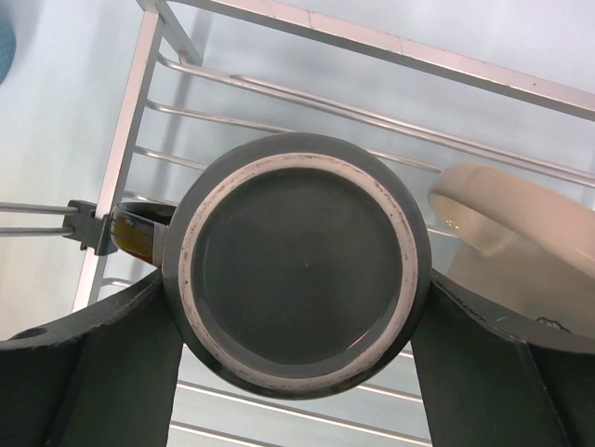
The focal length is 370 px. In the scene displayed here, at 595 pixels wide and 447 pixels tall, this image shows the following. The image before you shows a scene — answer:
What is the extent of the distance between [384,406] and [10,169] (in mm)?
286

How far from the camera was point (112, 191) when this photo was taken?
0.164 metres

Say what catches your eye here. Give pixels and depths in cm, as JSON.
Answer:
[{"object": "dark grey mug", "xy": [303, 251], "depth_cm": 10.7}, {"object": "beige mug", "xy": [521, 223], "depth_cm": 11.8}]

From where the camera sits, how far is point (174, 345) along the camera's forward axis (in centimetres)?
12.2

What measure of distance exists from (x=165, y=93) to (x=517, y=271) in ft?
0.710

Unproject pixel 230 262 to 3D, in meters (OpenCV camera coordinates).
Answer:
(-0.021, 0.011, 0.106)

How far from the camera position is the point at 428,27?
23.2cm

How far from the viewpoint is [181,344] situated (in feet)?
0.423

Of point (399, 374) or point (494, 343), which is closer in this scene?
point (494, 343)

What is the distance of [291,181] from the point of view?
0.105 m

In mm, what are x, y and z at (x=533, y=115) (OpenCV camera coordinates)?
(153, -73, 238)

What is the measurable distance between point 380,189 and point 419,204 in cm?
14.3

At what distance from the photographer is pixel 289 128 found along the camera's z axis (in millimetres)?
231

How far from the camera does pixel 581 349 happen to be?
0.057m

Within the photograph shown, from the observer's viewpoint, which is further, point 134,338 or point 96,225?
point 96,225

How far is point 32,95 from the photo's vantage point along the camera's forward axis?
0.225 metres

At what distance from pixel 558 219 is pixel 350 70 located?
0.531 ft

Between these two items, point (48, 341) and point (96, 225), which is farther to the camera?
point (96, 225)
